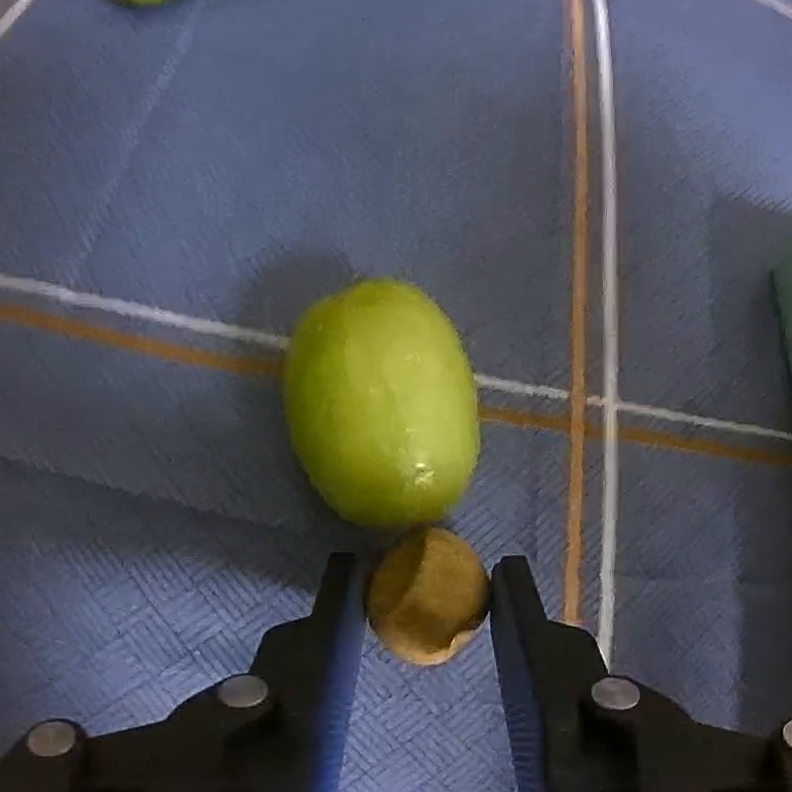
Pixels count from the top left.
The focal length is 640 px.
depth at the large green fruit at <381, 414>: 11 centimetres.
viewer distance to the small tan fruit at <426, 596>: 11 centimetres.
